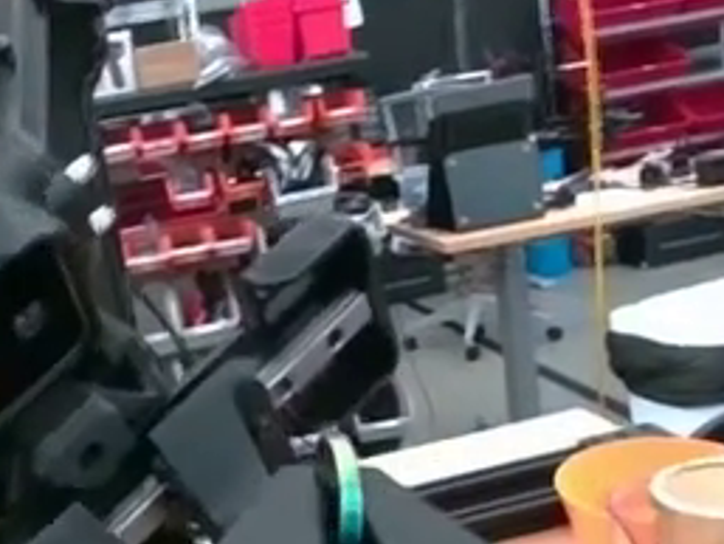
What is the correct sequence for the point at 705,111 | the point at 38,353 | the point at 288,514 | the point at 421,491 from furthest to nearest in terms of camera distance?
the point at 705,111 → the point at 421,491 → the point at 38,353 → the point at 288,514

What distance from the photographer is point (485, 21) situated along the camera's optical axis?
4.79 m

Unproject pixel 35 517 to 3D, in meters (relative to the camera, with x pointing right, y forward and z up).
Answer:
(-0.073, 0.193, -0.055)

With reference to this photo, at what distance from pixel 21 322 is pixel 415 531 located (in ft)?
0.45

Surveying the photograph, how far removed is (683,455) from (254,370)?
0.42 meters

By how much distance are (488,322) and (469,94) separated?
5.956 feet

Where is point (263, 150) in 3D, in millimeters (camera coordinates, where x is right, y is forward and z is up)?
(-230, 2096, 272)

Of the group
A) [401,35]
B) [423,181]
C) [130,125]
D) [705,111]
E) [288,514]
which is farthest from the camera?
[401,35]

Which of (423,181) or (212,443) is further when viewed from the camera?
(423,181)

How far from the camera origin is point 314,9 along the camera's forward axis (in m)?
2.10

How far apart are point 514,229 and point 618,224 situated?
0.23m

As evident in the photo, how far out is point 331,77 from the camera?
210.7 cm

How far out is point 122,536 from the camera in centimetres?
19.5

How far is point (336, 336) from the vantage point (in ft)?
0.81

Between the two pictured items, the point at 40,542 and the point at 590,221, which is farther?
the point at 590,221

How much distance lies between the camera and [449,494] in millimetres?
635

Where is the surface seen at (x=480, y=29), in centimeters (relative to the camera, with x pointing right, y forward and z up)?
(56.7, 479.3, 119.7)

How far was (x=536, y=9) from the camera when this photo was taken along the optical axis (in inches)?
191.29

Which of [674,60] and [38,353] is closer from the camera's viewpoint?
[38,353]

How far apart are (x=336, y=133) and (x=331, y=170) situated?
8.5 cm

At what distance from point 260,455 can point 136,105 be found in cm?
192.3

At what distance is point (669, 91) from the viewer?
13.343 feet

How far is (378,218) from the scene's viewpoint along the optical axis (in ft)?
7.28
